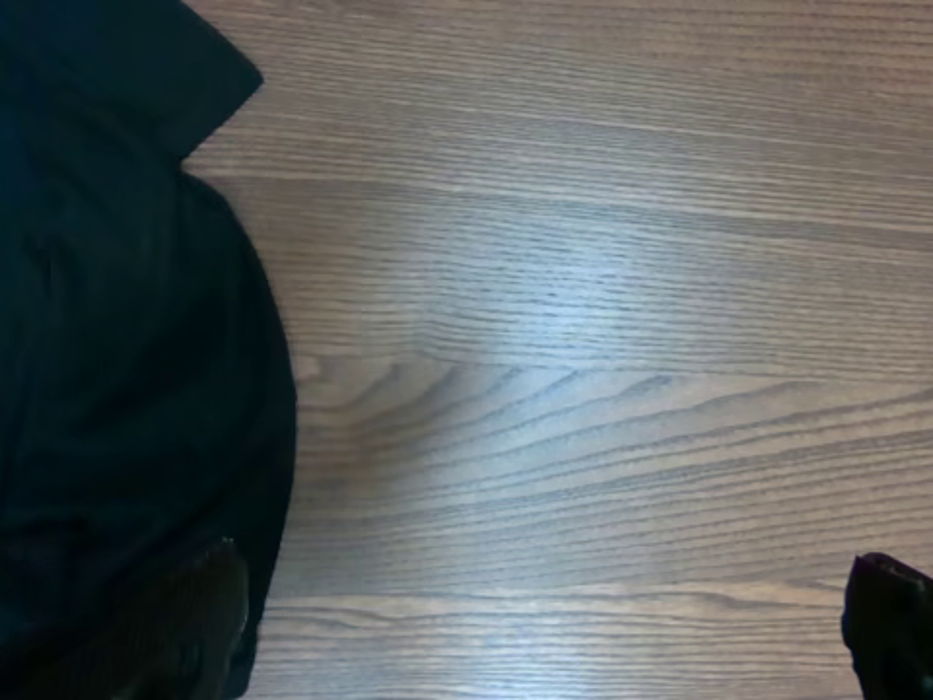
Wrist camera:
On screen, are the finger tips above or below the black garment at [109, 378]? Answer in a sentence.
The finger tips appear below the black garment at [109, 378] in the photo.
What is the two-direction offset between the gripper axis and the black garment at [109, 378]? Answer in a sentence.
It's 20.2 centimetres to the left and 6.5 centimetres down in the gripper's frame.
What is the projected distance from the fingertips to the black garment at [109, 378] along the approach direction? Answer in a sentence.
I'd say 18.2 centimetres.
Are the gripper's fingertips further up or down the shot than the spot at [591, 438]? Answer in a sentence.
In the shot, the gripper's fingertips appear further down.
